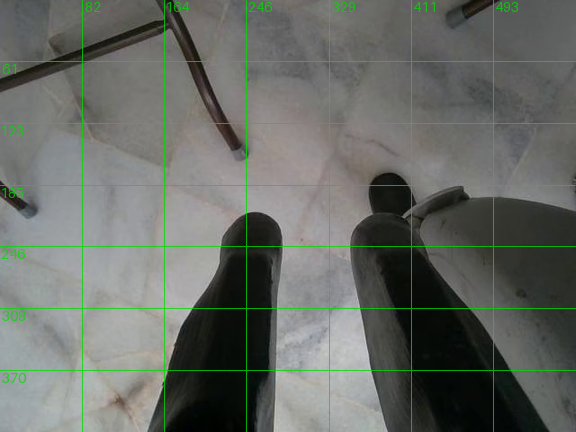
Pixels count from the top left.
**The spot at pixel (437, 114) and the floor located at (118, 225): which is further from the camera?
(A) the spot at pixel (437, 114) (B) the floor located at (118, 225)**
B

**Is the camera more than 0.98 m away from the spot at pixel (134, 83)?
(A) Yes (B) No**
B

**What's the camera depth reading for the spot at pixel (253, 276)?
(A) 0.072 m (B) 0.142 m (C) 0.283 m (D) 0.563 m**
A

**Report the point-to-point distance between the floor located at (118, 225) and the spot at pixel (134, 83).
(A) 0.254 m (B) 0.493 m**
A

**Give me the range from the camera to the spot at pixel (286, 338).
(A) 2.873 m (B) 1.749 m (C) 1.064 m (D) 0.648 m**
D

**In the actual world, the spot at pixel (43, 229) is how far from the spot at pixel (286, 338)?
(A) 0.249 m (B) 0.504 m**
B

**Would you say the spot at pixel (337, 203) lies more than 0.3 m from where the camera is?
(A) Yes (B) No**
A

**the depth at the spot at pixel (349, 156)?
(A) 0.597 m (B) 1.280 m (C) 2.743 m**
A

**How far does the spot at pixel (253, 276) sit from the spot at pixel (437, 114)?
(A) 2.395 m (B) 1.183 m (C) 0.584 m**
C

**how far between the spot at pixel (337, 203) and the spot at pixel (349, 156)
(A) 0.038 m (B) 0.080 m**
B

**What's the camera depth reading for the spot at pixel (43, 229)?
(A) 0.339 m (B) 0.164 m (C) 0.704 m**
C

